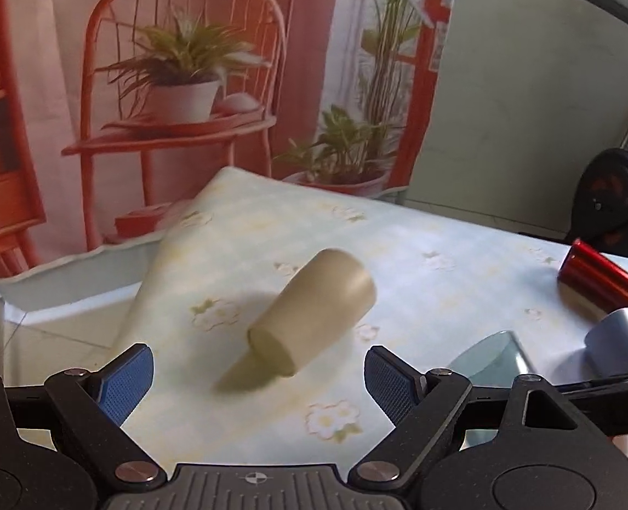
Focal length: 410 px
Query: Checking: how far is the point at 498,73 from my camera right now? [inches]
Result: 48.3 inches
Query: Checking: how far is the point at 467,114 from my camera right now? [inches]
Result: 52.6 inches
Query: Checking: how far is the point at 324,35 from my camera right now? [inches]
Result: 31.1 inches
